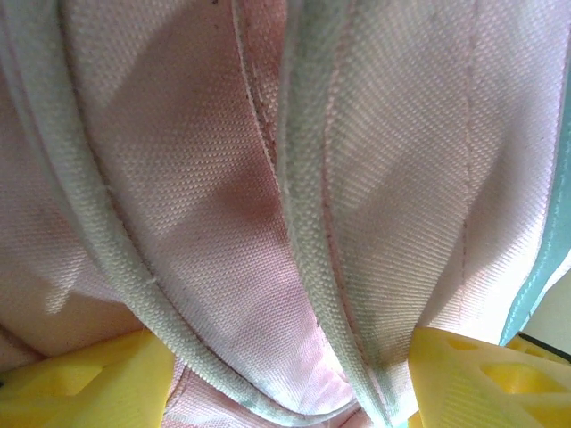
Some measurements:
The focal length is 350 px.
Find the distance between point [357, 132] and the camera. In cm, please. 6.8 centimeters.
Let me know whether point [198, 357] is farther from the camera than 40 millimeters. Yes.
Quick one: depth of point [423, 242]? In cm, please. 8.8 centimeters.
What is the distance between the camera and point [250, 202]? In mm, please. 83 millimeters.
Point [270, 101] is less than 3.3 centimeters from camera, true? No.
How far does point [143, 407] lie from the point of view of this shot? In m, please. 0.072 meters.
